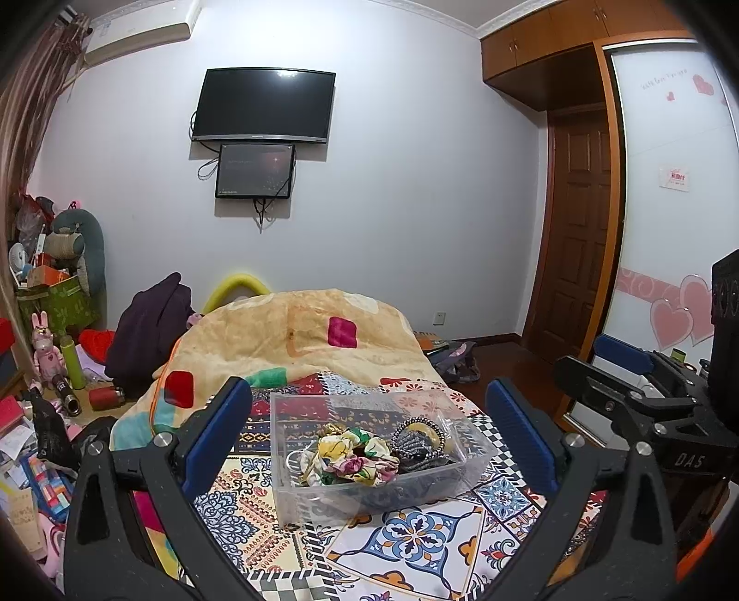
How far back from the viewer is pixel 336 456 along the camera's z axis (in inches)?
9.38

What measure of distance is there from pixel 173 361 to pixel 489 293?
2027mm

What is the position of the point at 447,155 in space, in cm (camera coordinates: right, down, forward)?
(49.3, -91.2, 160.0)

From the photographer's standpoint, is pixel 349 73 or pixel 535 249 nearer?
pixel 349 73

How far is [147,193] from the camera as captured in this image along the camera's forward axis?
3.634 feet

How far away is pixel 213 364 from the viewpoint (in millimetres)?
605

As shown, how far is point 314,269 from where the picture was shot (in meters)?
1.561

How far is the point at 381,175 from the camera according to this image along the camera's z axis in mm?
1517

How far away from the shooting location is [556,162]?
5.595 ft

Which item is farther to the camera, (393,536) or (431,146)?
(431,146)

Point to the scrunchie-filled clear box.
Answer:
[370, 490]

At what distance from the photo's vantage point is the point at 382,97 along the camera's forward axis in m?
1.367

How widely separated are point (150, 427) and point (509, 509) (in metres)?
0.649

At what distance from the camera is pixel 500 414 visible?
0.093 metres

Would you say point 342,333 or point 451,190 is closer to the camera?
point 342,333

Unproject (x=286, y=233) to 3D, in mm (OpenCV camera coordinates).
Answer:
(-451, -347, 1451)

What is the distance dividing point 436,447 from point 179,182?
1.602m

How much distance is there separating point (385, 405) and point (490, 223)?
181.1 centimetres
